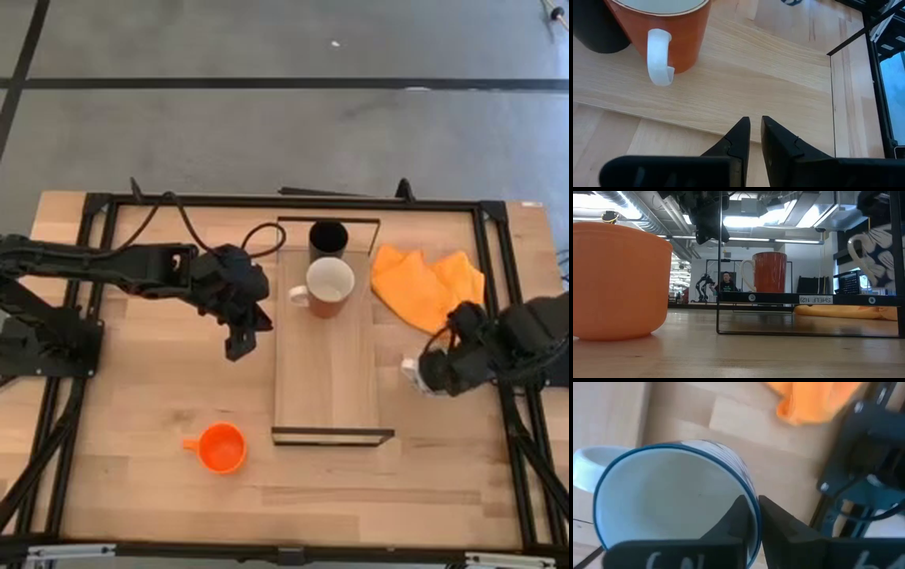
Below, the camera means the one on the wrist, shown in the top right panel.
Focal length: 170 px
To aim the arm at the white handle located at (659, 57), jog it 7.6 cm left and 3.8 cm up.
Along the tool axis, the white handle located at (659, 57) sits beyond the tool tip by 3.9 cm.
